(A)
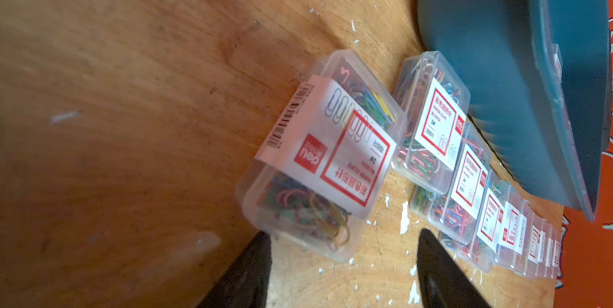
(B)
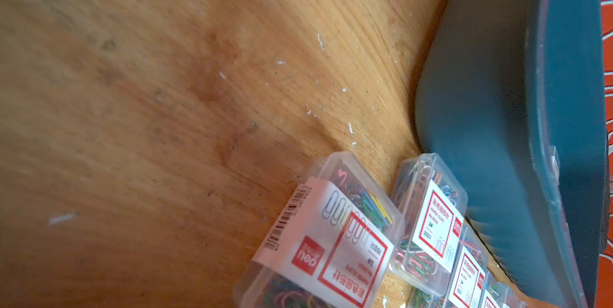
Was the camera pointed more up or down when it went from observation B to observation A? Down
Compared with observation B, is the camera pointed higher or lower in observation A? Lower
